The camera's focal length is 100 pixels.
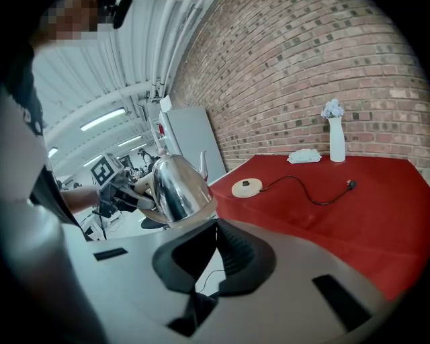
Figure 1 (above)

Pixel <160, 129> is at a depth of 1.163 m.
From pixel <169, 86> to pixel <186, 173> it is 2.903 m.
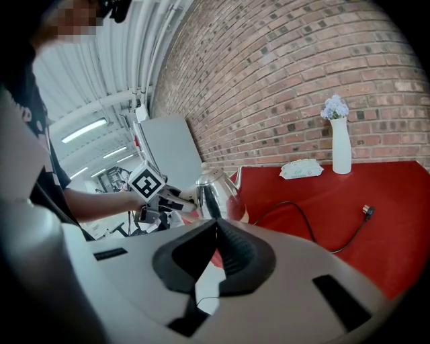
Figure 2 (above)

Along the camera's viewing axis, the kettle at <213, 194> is 0.275 m out.
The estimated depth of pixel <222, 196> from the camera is 0.277 m.
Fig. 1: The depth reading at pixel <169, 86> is 1.951 m.
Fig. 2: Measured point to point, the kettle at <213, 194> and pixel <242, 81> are 0.716 m apart.
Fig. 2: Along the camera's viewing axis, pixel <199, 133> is 1.122 m out.
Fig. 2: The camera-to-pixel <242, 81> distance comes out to 0.528 m.
